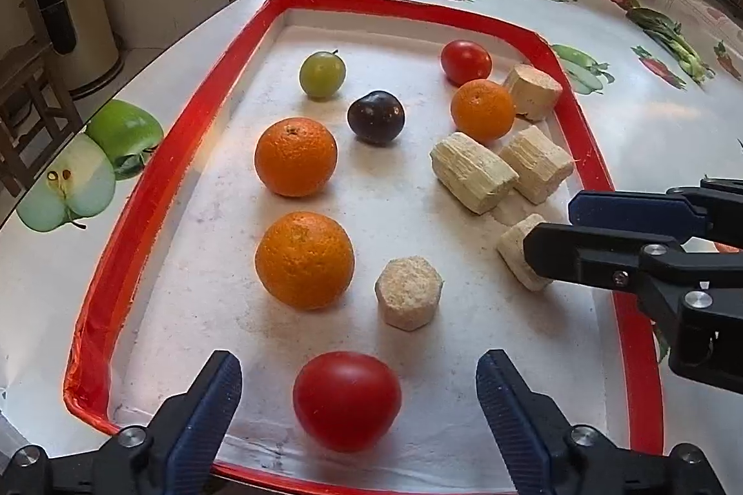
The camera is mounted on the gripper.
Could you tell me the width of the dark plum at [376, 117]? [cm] About 2.8 cm.
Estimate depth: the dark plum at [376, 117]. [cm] The camera is 18.6 cm from the dark plum at [376, 117].
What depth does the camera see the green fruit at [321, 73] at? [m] Around 0.205 m.
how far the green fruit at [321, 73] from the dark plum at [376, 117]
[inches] That's roughly 1.9 in.
